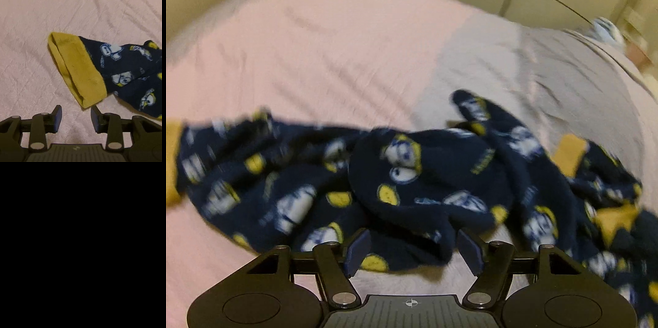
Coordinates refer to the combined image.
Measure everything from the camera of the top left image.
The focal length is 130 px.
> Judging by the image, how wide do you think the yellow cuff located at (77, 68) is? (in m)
0.071 m
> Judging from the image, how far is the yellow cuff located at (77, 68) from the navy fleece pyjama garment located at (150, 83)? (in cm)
16.5 cm
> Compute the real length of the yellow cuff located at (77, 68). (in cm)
17.6 cm
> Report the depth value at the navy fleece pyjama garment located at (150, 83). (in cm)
26.2 cm
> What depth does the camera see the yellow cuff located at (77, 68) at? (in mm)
274 mm
